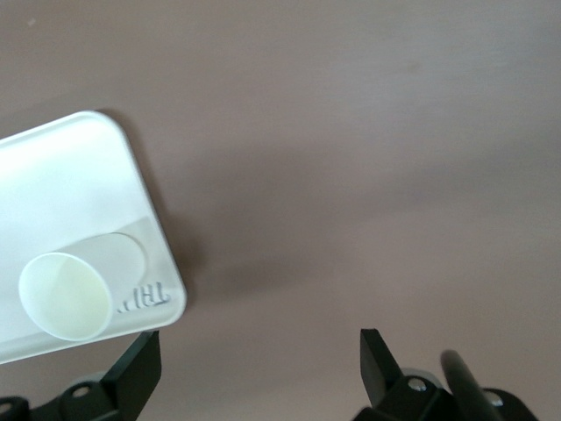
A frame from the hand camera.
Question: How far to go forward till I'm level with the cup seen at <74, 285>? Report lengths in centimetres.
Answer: 12.9 cm

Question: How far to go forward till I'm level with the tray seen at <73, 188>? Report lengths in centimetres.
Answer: 17.2 cm

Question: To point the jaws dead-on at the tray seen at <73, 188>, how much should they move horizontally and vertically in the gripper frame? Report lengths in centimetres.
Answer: left 19.0 cm; up 6.4 cm

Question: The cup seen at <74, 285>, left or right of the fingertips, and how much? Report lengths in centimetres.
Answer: left 16.9 cm

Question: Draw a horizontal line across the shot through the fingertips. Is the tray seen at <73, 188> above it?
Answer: yes

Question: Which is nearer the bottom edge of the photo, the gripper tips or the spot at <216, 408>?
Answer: the spot at <216, 408>

